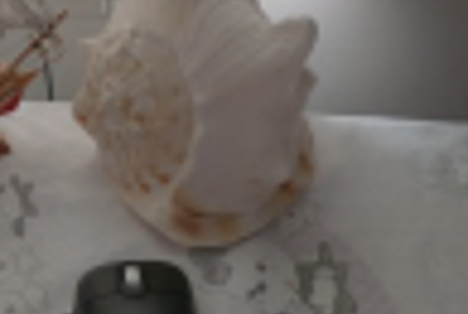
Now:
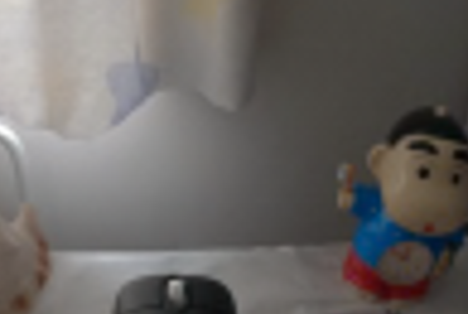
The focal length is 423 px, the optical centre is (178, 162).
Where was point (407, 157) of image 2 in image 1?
out of view
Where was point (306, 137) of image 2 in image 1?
out of view
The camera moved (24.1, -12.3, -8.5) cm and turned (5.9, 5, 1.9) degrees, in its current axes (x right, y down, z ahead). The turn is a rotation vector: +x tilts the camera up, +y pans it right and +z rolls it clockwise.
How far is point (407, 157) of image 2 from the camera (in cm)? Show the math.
In image 1: out of view, so can't triangulate
Estimated depth: about 37.0 cm
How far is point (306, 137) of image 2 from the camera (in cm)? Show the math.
In image 1: out of view, so can't triangulate
Estimated depth: about 70.6 cm
